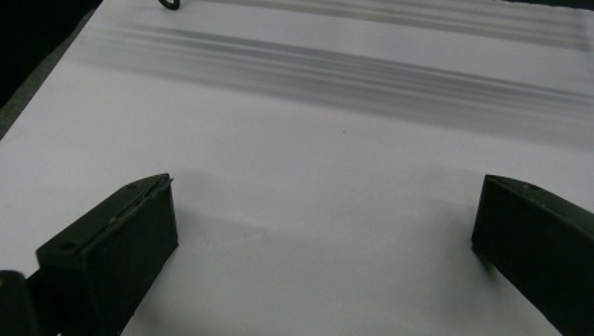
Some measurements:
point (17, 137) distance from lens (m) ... 0.12
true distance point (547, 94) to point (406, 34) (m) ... 0.07
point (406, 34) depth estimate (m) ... 0.15
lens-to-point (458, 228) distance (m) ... 0.10
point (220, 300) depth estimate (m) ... 0.09
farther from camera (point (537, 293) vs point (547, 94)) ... point (547, 94)
